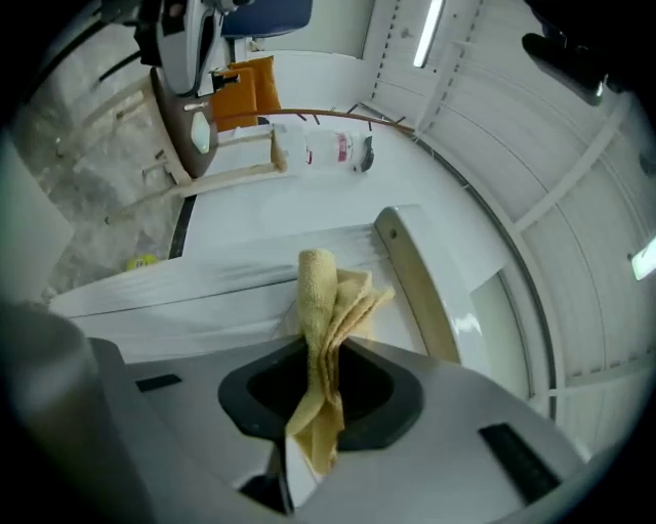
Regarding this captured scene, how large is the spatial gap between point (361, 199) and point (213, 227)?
35.43 inches

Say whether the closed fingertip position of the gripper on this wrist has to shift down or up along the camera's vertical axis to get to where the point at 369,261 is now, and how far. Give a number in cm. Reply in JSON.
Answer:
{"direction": "up", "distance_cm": 5.2}

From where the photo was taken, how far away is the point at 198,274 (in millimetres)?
128

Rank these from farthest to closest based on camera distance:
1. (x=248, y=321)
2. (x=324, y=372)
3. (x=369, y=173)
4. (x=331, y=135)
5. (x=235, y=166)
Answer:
(x=369, y=173) > (x=331, y=135) > (x=235, y=166) > (x=248, y=321) > (x=324, y=372)

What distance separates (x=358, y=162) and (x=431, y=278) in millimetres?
1179

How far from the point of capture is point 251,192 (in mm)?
850

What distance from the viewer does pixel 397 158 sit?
139.8 cm

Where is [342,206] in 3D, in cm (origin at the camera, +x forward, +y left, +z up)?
(90.2, -8.7, 33.1)

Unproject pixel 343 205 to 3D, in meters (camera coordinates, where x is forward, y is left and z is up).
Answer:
(0.906, -0.094, 0.339)

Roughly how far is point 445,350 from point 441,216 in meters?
1.304

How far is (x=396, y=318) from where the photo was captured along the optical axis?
0.141 m

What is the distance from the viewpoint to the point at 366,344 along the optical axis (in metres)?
0.088

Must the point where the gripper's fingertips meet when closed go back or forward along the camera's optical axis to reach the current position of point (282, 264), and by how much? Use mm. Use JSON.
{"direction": "forward", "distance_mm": 41}

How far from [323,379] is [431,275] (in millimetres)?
122

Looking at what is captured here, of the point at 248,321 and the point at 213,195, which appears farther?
the point at 213,195

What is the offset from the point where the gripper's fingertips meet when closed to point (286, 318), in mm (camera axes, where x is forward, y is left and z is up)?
(21, 30, 2)

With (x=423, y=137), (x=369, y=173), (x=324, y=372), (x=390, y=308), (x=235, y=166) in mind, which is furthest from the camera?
(x=423, y=137)

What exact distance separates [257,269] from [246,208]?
82.6 cm

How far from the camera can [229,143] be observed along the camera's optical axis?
513 mm

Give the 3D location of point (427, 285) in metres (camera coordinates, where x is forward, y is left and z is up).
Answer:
(0.128, -0.092, -0.023)

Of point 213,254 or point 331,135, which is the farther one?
point 331,135

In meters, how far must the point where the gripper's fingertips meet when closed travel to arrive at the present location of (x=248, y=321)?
0.064

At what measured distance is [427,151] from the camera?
176.7cm

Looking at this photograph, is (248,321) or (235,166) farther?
(235,166)

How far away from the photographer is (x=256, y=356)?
0.066 m

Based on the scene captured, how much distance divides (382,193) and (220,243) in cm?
107.1

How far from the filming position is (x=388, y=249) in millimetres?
169
